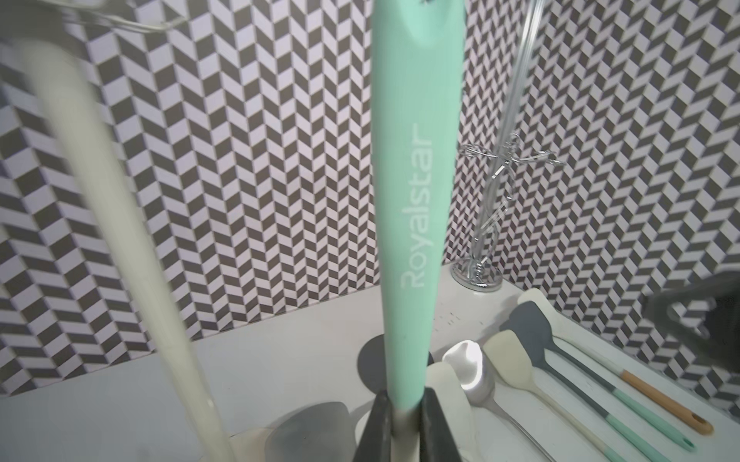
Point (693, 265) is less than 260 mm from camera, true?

no

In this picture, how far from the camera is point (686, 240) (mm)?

roughly 519 mm

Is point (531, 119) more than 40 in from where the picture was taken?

no

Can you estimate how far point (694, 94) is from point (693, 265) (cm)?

roughly 30.6 cm

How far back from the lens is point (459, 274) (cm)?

roughly 72.7 cm

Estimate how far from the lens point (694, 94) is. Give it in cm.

roughly 47.9 cm

